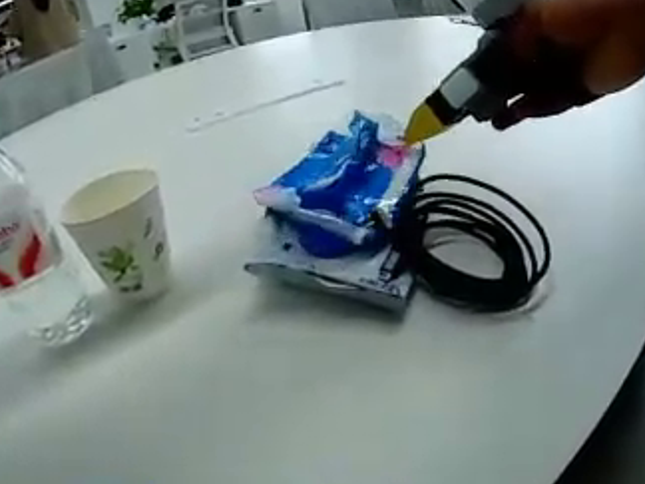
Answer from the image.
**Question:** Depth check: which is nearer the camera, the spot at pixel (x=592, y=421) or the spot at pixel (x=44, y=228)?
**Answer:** The spot at pixel (x=592, y=421)

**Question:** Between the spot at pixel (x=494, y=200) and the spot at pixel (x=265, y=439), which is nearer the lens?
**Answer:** The spot at pixel (x=265, y=439)

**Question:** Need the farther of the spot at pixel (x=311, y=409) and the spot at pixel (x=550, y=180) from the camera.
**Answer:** The spot at pixel (x=550, y=180)

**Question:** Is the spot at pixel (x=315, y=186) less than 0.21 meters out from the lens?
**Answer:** No

